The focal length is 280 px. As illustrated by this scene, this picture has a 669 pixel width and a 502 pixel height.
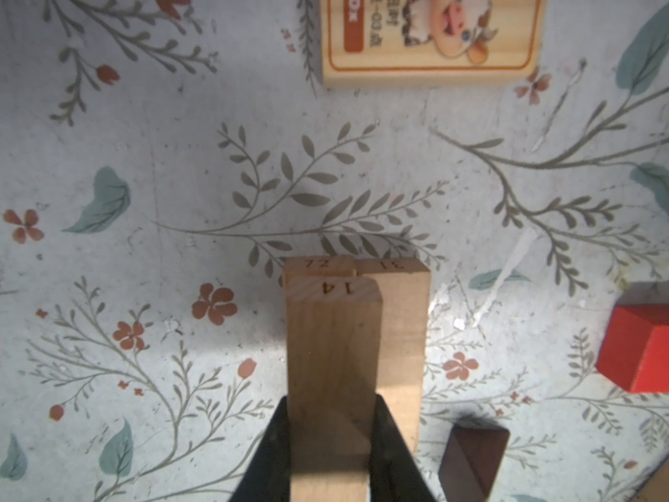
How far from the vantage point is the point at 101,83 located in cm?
8.6

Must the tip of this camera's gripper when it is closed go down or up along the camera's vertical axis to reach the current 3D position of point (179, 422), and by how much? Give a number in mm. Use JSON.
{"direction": "down", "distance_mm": 19}

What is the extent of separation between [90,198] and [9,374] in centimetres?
8.0

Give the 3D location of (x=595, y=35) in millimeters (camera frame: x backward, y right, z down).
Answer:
(-91, 83, -64)

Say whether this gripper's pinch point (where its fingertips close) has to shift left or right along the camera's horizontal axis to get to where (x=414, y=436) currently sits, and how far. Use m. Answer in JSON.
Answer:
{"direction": "right", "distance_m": 0.034}

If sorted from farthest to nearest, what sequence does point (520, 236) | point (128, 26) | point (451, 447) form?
point (451, 447) > point (520, 236) > point (128, 26)

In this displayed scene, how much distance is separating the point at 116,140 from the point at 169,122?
19mm

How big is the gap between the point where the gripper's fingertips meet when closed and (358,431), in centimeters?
1.7

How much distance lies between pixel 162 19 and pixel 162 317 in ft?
0.305

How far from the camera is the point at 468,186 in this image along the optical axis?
102 millimetres

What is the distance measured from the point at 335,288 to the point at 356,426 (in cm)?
3.8

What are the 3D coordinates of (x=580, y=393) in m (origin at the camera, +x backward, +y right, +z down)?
(-0.130, 0.112, 0.061)

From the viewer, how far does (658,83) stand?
9.6 centimetres

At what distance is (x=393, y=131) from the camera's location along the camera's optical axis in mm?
95

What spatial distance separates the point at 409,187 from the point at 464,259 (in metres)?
0.034

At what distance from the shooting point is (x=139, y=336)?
110mm

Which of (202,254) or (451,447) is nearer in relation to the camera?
(202,254)

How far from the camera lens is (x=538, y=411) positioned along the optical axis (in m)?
0.132

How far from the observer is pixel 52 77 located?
0.085 m

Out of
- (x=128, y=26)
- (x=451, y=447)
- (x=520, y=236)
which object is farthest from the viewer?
(x=451, y=447)

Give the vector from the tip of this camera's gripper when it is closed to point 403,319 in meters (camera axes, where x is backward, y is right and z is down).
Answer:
(-0.004, 0.026, -0.029)

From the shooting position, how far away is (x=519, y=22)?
76mm

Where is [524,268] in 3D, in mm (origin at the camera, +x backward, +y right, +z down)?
(-112, 74, 6)

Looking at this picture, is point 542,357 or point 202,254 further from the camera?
point 542,357

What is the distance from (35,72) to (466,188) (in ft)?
0.468

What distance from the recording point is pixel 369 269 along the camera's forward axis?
3.83 inches
